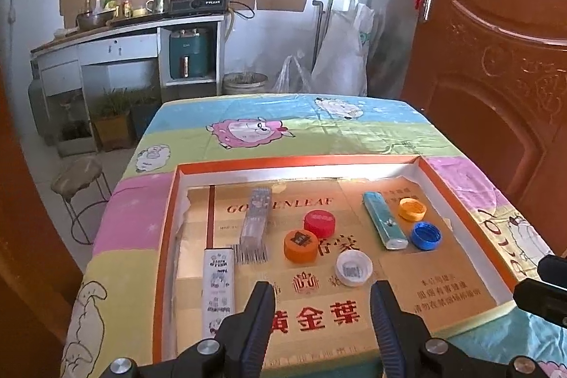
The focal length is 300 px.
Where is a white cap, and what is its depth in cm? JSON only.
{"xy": [353, 267], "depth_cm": 24.9}
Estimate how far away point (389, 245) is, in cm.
27.5
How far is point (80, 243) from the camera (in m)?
0.961
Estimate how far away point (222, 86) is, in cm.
160.8
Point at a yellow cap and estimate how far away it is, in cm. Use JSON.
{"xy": [412, 208], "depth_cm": 32.3}
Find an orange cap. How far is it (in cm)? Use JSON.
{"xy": [300, 245], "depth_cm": 25.4}
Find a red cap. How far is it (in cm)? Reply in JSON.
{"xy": [320, 222], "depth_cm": 28.2}
